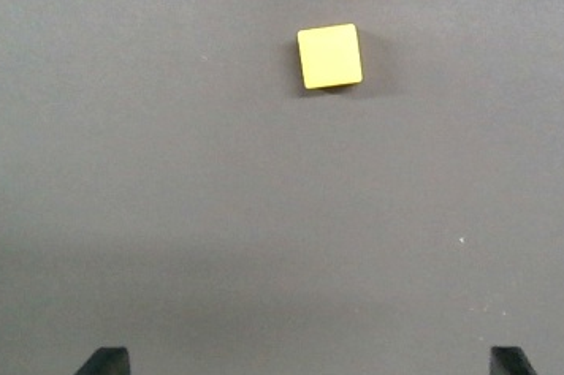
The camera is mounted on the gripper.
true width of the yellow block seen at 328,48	51 mm
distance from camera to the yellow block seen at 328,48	530 mm
